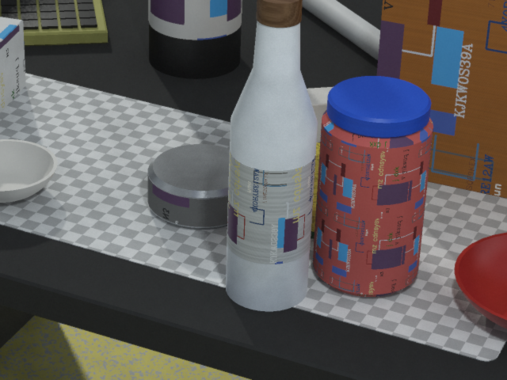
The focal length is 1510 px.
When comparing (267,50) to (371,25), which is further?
(371,25)

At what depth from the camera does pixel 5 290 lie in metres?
1.116

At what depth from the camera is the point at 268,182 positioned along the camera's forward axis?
1.027 metres

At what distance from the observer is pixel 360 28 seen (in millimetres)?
1471

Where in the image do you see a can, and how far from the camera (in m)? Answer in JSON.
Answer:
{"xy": [190, 186], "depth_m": 1.163}

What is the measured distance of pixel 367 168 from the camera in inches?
41.01

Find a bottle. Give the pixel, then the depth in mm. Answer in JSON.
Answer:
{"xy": [272, 169], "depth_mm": 1022}

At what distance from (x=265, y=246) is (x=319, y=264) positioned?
0.068 m

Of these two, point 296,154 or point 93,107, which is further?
point 93,107

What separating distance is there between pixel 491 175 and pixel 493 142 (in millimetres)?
30

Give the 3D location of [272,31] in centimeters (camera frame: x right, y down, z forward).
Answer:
(1.2, -10.4, 99.0)

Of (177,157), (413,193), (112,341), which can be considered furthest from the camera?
(112,341)

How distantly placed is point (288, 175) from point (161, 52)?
0.420 m

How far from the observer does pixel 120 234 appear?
116.4 centimetres

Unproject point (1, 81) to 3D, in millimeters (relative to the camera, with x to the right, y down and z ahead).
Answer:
(-222, -95, 1327)

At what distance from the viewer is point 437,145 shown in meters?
1.234

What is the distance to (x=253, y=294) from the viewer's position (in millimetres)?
1075

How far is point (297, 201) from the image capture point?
104.1 cm

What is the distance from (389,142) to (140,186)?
0.272 metres
